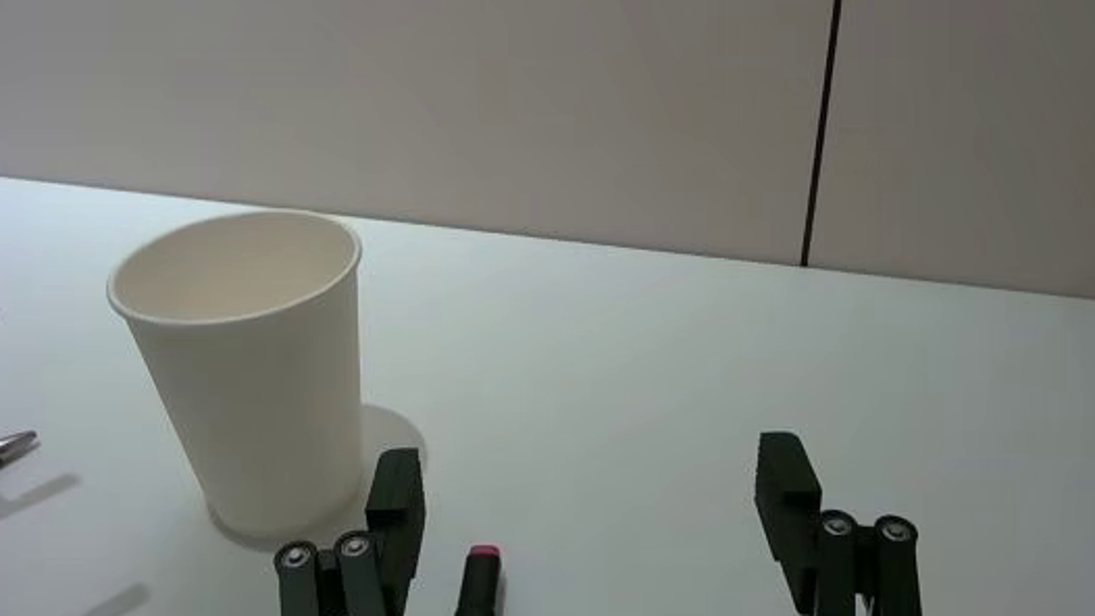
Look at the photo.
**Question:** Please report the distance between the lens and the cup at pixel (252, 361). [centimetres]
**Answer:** ~27.8 cm

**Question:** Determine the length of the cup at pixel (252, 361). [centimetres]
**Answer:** ~13.1 cm

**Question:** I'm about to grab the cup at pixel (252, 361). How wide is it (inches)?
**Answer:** ~2.9 in

